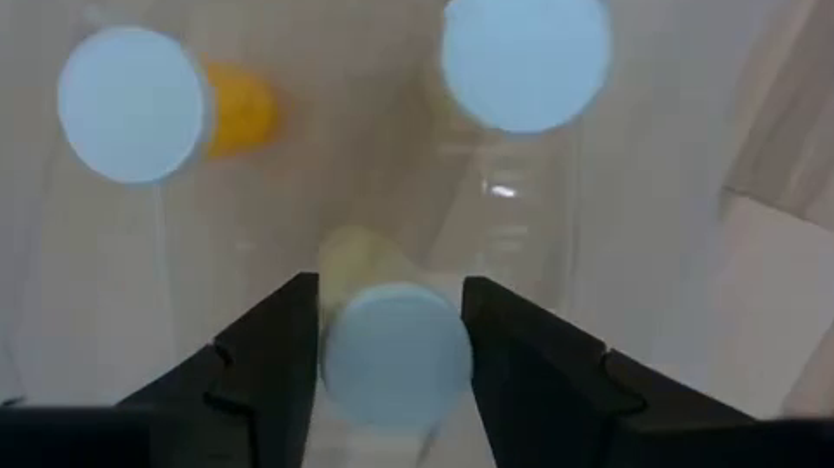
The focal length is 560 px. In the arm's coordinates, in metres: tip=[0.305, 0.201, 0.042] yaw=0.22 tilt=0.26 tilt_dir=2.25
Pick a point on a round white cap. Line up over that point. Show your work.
Round white cap: at (399, 361)
Spot straight below the gripper: (402, 307)
Gap right in the picture ≈ 0.000 m
Gap up in the picture ≈ -0.004 m
Picture right, in the arm's axes = (cos(yaw), sin(yaw)) = (cos(0.22), sin(0.22)) = (0.976, 0.218)
Picture up, in the arm's axes = (-sin(yaw), cos(yaw)) = (-0.218, 0.976)
Move = gap right × picture right + gap up × picture up = 0.000 × (0.976, 0.218) + (-0.004) × (-0.218, 0.976) = (0.001, -0.004) m
Target = tip + move = (0.305, 0.201) + (0.001, -0.004) = (0.306, 0.197) m
Distance to move = √(0.001² + (-0.004)²) = 0.004 m
Lined up already (within 0.02 m)? 0.004 < 0.02, so yes
